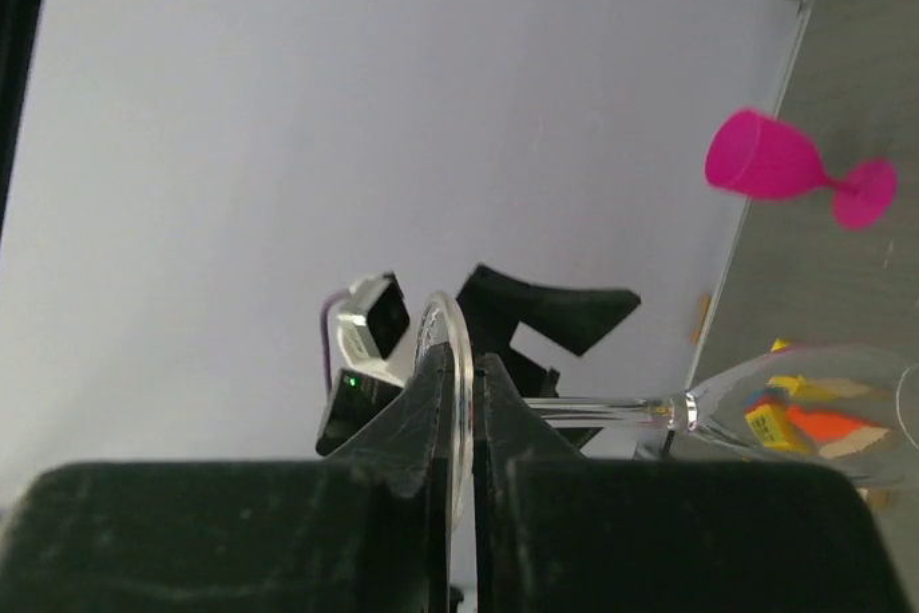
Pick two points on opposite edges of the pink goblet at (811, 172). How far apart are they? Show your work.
Physical size ≈ 18.6 cm
Opposite edges: (712, 142), (892, 198)
Size in the image = √((892 − 712)² + (198 − 142)²) = 189 px
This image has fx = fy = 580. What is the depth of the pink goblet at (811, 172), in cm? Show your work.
Depth = focal length × physical size / size in the image = 580 × 18.6 / 189 = 57.1 cm
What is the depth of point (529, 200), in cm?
82.9
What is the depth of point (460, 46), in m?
0.777
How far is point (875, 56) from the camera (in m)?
0.640
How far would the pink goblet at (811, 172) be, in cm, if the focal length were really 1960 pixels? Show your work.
Depth = focal length × physical size / size in the image = 1960 × 18.6 / 189 = 192.9 cm
